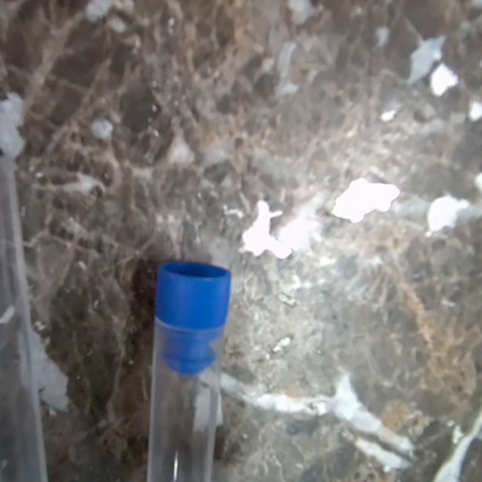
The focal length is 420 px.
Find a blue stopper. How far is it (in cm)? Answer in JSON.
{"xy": [193, 300], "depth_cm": 8.6}
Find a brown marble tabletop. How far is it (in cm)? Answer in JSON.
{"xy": [440, 365], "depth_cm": 10.6}
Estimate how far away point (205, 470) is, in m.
0.10
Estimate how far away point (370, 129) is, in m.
0.09
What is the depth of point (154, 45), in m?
0.08
